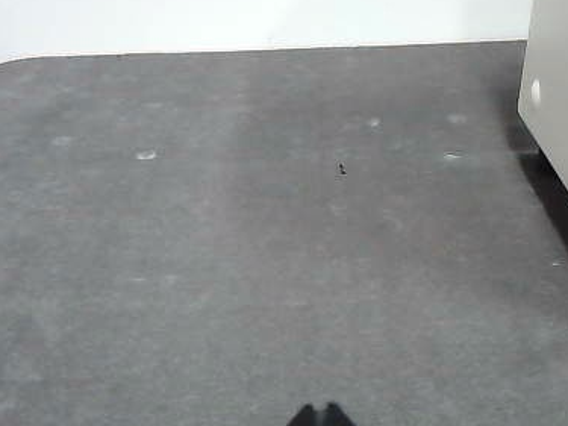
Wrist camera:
Depth of the spot at (176, 396) from the viewer? Roughly is fine. Tell me briefly.
Answer: From where the picture was taken, the spot at (176, 396) is about 295 millimeters away.
How far from the spot at (212, 49) is the spot at (238, 320)? Roughly is fine. Tell me briefly.
Answer: The spot at (238, 320) and the spot at (212, 49) sit about 451 millimeters from each other.
I want to know how far the spot at (140, 200) is from the camera. Roughly is fine. Tell me briefly.
Answer: The depth of the spot at (140, 200) is 452 millimeters.
The spot at (212, 49) is less than 1000 millimeters from camera, true?
Answer: Yes.
